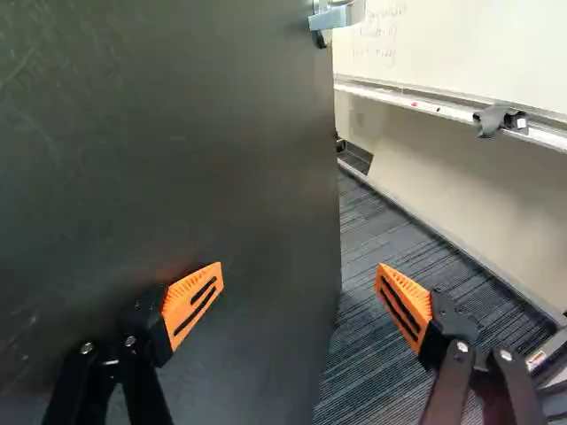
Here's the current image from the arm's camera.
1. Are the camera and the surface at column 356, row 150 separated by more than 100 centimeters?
yes
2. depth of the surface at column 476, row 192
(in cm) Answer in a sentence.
The surface at column 476, row 192 lies at roughly 89.7 centimeters from the camera.
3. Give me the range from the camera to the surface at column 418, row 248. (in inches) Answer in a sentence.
From the lens, the surface at column 418, row 248 is about 44.3 inches away.
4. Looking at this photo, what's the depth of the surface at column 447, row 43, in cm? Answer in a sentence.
The z-distance from the camera to the surface at column 447, row 43 is 68.2 centimeters.
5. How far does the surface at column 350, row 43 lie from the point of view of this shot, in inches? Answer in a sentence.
Seen from the camera, the surface at column 350, row 43 lies at a depth of 43.2 inches.
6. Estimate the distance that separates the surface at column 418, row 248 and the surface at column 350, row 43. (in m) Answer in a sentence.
The distance of the surface at column 418, row 248 from the surface at column 350, row 43 is about 1.144 meters.
